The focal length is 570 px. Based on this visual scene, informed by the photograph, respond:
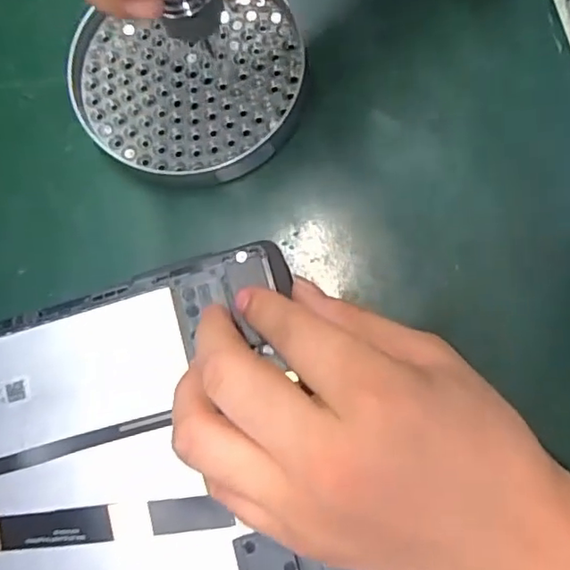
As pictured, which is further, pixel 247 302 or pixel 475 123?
pixel 475 123

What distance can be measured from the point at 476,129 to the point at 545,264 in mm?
76

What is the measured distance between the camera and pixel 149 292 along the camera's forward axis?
0.846 ft

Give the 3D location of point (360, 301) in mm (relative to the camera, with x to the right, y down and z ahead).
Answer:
(37, 7, 266)

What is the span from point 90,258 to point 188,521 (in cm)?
13.7

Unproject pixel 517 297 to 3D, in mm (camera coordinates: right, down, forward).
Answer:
(112, 6, 260)

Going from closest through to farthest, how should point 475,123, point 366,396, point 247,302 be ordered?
point 366,396
point 247,302
point 475,123

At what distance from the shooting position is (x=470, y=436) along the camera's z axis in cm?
17.7

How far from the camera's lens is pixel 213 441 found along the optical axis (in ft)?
0.626

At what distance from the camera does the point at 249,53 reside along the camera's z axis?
287 mm

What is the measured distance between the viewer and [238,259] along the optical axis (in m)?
0.252

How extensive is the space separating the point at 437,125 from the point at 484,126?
2.4 centimetres

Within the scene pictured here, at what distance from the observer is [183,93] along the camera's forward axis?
0.946 feet

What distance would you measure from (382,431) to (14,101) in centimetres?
26.0

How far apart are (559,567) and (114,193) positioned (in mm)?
252

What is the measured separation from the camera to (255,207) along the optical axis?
0.932ft

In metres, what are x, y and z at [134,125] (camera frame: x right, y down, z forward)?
(-0.073, -0.080, 0.288)

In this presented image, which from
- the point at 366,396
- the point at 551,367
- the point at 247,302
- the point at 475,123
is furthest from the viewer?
the point at 475,123

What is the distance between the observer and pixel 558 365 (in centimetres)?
25.2

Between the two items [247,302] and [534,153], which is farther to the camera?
[534,153]

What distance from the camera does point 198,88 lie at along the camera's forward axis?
288 mm

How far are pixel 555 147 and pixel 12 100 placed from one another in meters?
0.279
